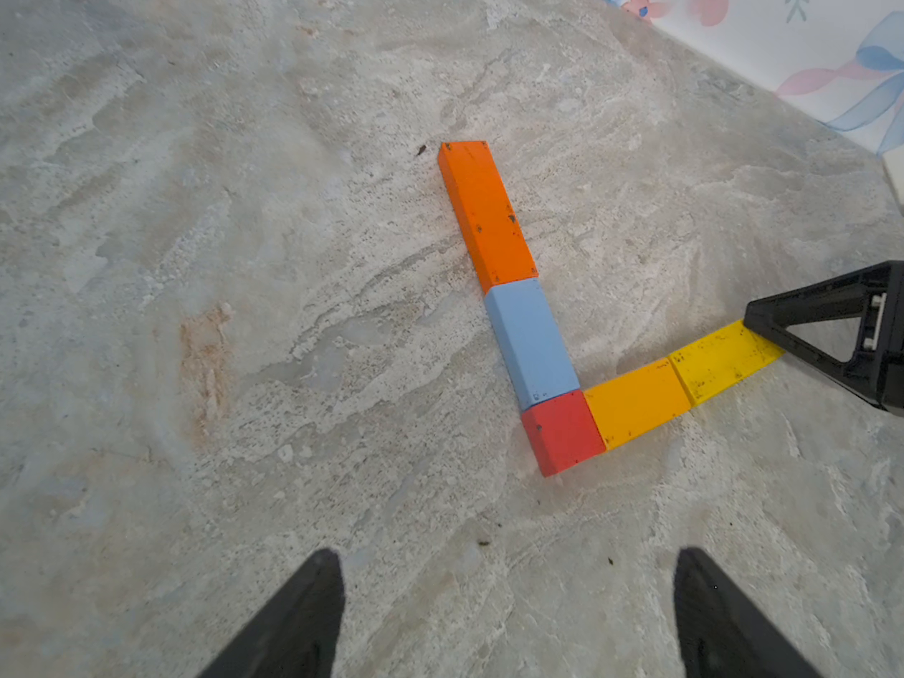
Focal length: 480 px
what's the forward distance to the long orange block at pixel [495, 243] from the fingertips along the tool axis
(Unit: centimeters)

18.1 centimeters

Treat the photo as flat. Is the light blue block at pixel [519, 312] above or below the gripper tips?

above

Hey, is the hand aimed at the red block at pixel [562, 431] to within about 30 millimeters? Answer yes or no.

no

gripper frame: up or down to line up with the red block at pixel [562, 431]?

down

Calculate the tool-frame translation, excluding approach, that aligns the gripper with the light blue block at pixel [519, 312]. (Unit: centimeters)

0.4 centimeters to the right, 3.1 centimeters down

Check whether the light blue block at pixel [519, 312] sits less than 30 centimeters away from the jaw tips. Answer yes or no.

yes

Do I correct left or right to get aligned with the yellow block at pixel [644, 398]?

right

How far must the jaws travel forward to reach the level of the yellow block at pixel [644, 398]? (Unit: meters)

0.139 meters

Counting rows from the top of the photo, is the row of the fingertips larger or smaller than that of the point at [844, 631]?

smaller

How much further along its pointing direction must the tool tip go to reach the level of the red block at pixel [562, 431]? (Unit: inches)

4.5 inches

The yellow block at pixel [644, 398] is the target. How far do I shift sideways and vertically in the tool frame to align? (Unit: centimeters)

6.9 centimeters to the right, 7.1 centimeters down

